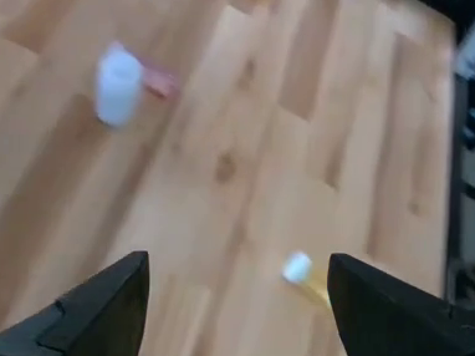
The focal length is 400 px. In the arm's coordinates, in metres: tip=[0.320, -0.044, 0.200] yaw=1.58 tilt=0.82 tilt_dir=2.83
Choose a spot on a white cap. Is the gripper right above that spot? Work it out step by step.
White cap: at (297, 268)
Where the gripper would land: (134, 340)
Error right in the picture ≈ 0.138 m
Error up in the picture ≈ 0.064 m
Picture right, in the arm's axes = (cos(yaw), sin(yaw)) = (cos(1.58), sin(1.58)) = (-0.009, 1.000)
Picture up, in the arm's axes = (-sin(yaw), cos(yaw)) = (-1.000, -0.009)
Move = error right · picture right + error up · picture up = 0.138 · (-0.009, 1.000) + 0.064 · (-1.000, -0.009) = (-0.065, 0.137) m
New position = tip + move = (0.320, -0.044) + (-0.065, 0.137) = (0.255, 0.093) m
Length of the move = √((-0.065)² + 0.137²) = 0.152 m
Lined up (within 0.02 m)? 0.152 ≥ 0.02, so no
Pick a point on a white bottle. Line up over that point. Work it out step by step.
White bottle: at (121, 69)
Where the gripper would land: (134, 340)
Error right in the picture ≈ -0.033 m
Error up in the picture ≈ 0.190 m
Picture right, in the arm's axes = (cos(yaw), sin(yaw)) = (cos(1.58), sin(1.58)) = (-0.009, 1.000)
Picture up, in the arm's axes = (-sin(yaw), cos(yaw)) = (-1.000, -0.009)
Move = error right · picture right + error up · picture up = -0.033 · (-0.009, 1.000) + 0.190 · (-1.000, -0.009) = (-0.190, -0.035) m
New position = tip + move = (0.320, -0.044) + (-0.190, -0.035) = (0.130, -0.079) m
Length of the move = √((-0.190)² + (-0.035)²) = 0.193 m
Lined up to begin with (within 0.02 m)? 0.193 ≥ 0.02, so no
